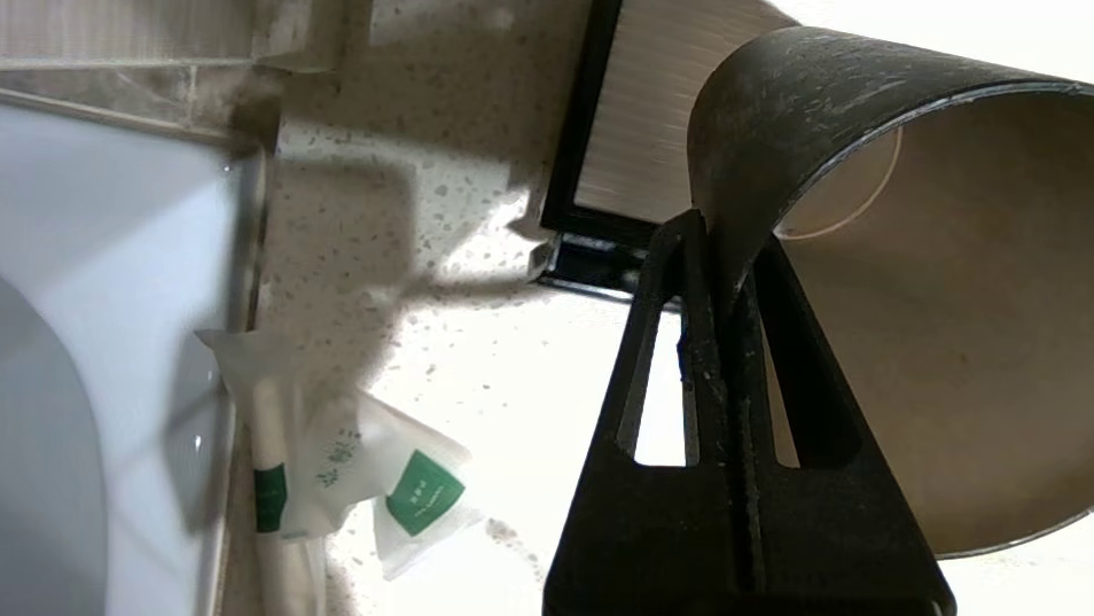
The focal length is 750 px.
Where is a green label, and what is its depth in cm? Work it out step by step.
Position in the image: (423, 497)
Edges: (397, 520), (443, 468)
Apparent size = √((443 - 397)² + (520 - 468)²) = 69 px
Real size ≈ 2.6 cm
Depth = focal length · real size / apparent size = 750 · 2.6 / 69 = 28.3 cm
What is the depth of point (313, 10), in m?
0.24
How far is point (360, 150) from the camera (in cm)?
29.1
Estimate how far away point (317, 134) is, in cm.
28.7
